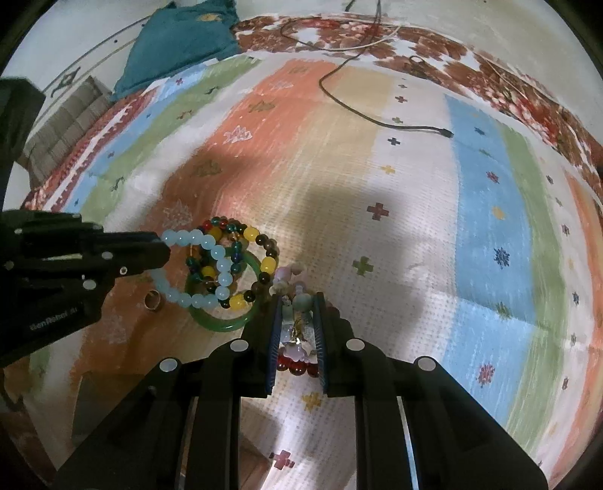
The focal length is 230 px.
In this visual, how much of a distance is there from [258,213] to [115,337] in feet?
0.622

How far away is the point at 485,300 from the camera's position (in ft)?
0.495

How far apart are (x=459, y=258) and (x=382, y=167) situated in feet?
0.397

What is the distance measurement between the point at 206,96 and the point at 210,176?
8.77 inches

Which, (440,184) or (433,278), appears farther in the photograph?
(440,184)

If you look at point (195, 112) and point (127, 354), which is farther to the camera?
point (195, 112)

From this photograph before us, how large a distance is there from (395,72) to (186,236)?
46.9 cm

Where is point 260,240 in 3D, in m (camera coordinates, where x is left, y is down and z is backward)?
(0.035, -0.006, -0.197)

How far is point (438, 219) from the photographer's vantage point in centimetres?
19.1

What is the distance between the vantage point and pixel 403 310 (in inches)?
6.25

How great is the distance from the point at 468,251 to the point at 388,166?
12.0cm

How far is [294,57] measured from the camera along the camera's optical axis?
371mm

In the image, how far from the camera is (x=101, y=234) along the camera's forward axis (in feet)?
0.336

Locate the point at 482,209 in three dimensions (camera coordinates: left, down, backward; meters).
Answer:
(-0.196, -0.041, -0.192)

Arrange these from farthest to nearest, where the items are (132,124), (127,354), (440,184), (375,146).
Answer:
(132,124), (375,146), (440,184), (127,354)

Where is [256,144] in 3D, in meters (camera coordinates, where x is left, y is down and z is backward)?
(0.052, -0.120, -0.251)

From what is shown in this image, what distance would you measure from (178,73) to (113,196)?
38.7cm

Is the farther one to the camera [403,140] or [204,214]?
[403,140]

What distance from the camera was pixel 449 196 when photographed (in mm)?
202

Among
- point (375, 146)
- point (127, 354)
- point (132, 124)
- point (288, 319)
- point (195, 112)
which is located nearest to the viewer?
point (288, 319)

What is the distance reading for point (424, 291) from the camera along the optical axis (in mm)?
162

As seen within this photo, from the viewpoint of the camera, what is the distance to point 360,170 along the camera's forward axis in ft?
0.734

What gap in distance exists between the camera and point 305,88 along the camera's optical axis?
11.87 inches
